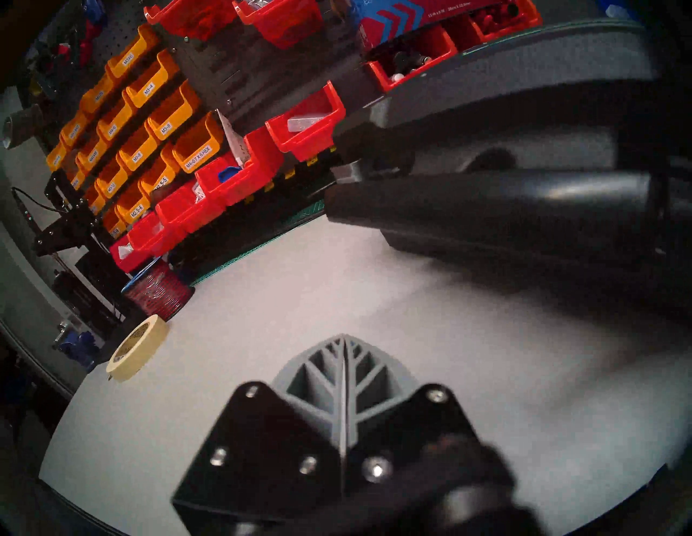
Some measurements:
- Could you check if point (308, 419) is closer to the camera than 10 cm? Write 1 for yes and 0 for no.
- 1
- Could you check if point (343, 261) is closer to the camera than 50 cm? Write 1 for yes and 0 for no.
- 1
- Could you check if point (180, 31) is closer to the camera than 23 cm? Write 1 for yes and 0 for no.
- 0
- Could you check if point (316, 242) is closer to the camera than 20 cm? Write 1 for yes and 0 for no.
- 0
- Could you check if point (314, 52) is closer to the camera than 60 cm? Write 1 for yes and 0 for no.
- 1
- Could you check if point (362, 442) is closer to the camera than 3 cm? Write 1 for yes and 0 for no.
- 0
